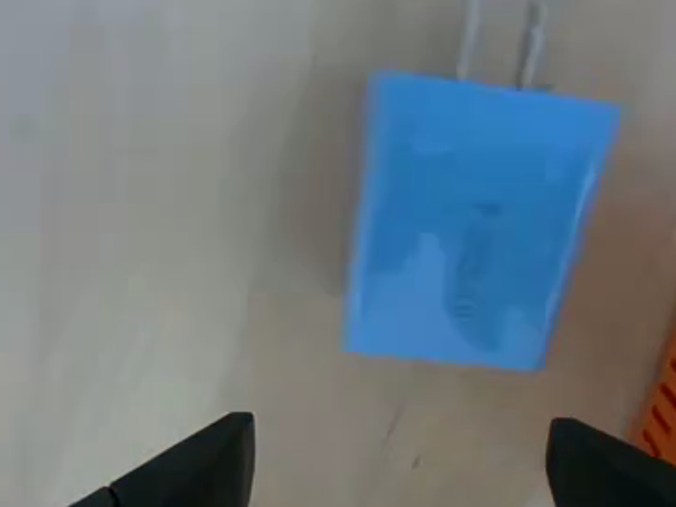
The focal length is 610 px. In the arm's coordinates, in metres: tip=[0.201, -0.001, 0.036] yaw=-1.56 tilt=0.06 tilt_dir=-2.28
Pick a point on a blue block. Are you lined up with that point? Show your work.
Blue block: pixel (481, 220)
Going straight down, the gripper lands at: (375, 341)
Error right in the picture ≈ 0.016 m
Error up in the picture ≈ 0.037 m
Picture right, in the arm's axes = (cos(yaw), sin(yaw)) = (cos(-1.56), sin(-1.56)) = (0.011, -1.000)
Picture up, in the arm's axes = (-sin(yaw), cos(yaw)) = (1.000, 0.011)
Move = error right × picture right + error up × picture up = 0.016 × (0.011, -1.000) + 0.037 × (1.000, 0.011) = (0.037, -0.016) m
New position = tip + move = (0.201, -0.001) + (0.037, -0.016) = (0.238, -0.017) m
Length of the move = √(0.037² + (-0.016)²) = 0.040 m
Lined up (within 0.02 m)? 0.040 ≥ 0.02, so no
